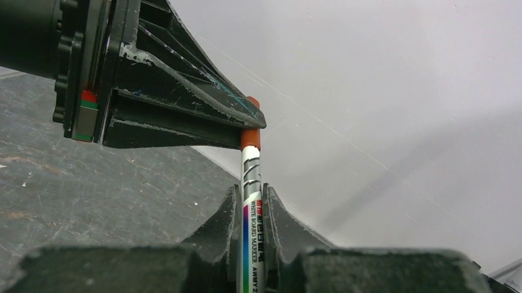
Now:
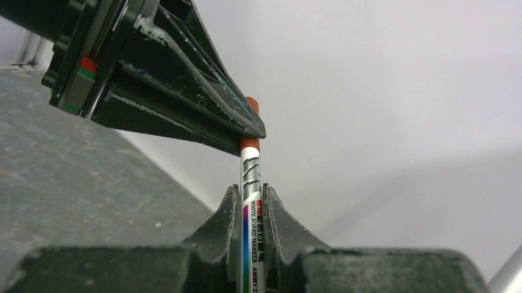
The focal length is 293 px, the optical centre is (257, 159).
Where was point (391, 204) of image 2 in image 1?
[428, 166]
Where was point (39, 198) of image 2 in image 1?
[87, 190]
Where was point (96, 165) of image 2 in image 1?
[132, 152]
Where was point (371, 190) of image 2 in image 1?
[406, 153]
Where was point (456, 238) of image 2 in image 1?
[502, 197]
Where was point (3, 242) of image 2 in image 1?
[64, 233]
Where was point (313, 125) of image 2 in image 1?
[340, 92]
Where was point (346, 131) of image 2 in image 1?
[376, 95]
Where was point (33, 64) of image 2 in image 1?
hidden
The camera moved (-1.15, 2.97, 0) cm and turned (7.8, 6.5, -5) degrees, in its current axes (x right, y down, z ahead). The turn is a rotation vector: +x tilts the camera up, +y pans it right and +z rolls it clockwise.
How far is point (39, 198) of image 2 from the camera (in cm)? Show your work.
Match in image 1: (87, 190)
Lens distortion: small
With the camera's turn undone = (87, 190) rotated by (-7.8, -6.5, 5) degrees = (31, 217)
Parallax in y = 217 − 198 = 19 px
Pixels from centre = 217 − 159 = 58 px
Depth = (focal length × move down − pixels from centre × move ahead) ÷ parallax = (293 × 2.97 − 58 × 0) ÷ 19 = (870.21 − 0) ÷ 19 = 870.21 ÷ 19 = 45.8 cm
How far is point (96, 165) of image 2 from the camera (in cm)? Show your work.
Match in image 1: (132, 152)
Lens distortion: small
With the camera's turn undone = (132, 152) rotated by (-7.8, -6.5, 5) degrees = (89, 180)
Parallax in y = 180 − 165 = 15 px
Pixels from centre = 180 − 159 = 21 px
Depth = (focal length × move down − pixels from centre × move ahead) ÷ parallax = (293 × 2.97 − 21 × 0) ÷ 15 = (870.21 − 0) ÷ 15 = 870.21 ÷ 15 = 58.0 cm
